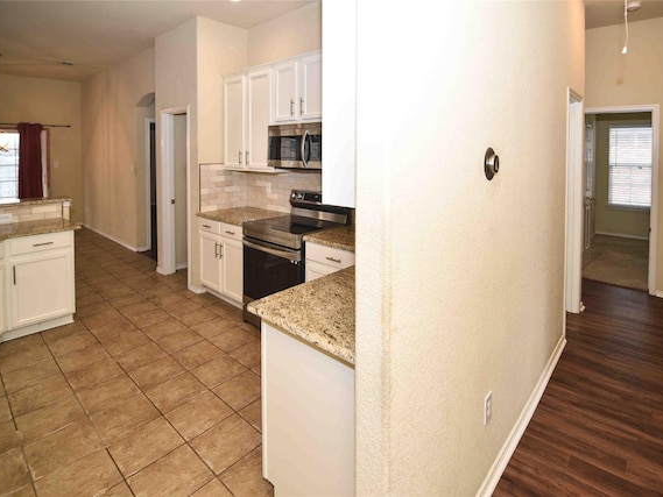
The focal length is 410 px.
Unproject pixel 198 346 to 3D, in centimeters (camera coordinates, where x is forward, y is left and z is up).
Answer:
(347, 112, -83)

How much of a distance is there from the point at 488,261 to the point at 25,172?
8.70m

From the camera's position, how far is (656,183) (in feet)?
14.4

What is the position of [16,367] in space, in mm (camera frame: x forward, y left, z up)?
(3135, 2361, -894)

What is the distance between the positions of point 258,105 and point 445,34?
3.16 meters

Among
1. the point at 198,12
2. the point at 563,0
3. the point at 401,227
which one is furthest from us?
the point at 198,12

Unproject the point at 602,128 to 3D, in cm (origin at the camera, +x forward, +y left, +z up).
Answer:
(782, -533, 235)

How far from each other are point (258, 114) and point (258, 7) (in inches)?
41.4

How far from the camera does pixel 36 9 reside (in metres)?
4.31

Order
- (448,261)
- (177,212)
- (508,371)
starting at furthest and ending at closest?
(177,212), (508,371), (448,261)

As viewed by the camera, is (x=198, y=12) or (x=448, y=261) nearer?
(x=448, y=261)

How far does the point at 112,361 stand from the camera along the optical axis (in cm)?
322

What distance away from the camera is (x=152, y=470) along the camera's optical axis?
2.07 m

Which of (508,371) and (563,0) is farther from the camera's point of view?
(563,0)

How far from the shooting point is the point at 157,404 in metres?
2.64

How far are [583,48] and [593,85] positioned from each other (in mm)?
1503

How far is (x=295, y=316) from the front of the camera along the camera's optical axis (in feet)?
5.09

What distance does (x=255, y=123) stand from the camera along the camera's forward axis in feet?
13.6

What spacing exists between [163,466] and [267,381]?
872mm

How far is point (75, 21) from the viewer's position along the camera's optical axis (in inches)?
182

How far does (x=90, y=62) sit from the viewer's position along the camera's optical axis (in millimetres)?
6464

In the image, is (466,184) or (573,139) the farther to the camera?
(573,139)

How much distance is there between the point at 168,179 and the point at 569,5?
4582mm
